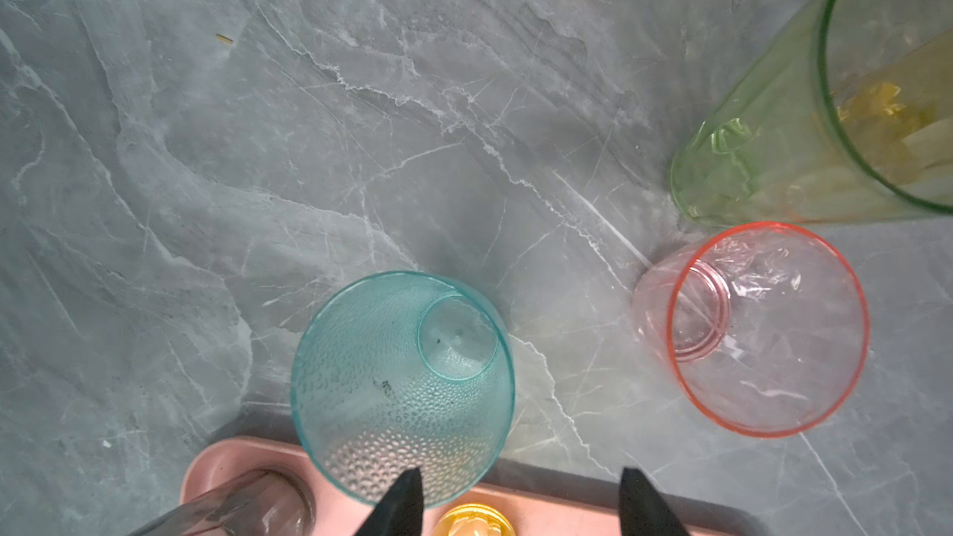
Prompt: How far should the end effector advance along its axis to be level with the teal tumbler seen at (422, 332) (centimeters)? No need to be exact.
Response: Something like 14 centimeters.

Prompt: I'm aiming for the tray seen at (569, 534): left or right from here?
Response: Pretty sure it's right.

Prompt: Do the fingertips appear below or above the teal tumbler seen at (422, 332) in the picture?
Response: The fingertips appear below the teal tumbler seen at (422, 332) in the picture.

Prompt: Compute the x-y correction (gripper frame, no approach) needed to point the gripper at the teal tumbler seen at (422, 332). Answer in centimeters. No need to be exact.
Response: It's 6 centimeters left and 5 centimeters down.

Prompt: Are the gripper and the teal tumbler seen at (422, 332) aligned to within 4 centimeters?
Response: no

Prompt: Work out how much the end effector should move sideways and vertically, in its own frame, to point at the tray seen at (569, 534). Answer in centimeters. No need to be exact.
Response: You'd move 4 centimeters right and 16 centimeters down.

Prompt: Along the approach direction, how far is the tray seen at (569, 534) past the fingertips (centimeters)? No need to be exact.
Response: Roughly 8 centimeters ahead of the tips.

